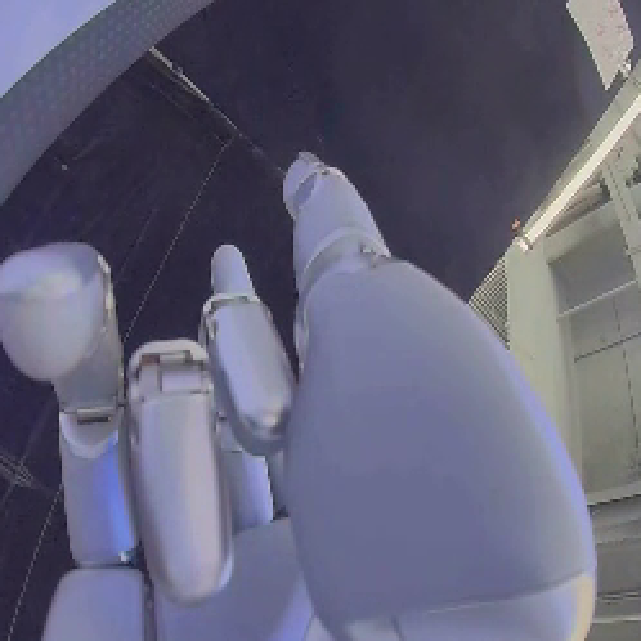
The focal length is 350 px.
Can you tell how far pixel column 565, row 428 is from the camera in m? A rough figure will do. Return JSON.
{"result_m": 2.11}
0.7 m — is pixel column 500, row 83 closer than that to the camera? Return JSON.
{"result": false}
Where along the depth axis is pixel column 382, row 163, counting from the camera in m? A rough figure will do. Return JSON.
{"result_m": 0.99}
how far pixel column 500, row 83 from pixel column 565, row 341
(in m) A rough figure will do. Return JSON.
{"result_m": 2.32}
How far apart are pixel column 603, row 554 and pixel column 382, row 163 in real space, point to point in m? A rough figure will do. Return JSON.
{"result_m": 2.60}
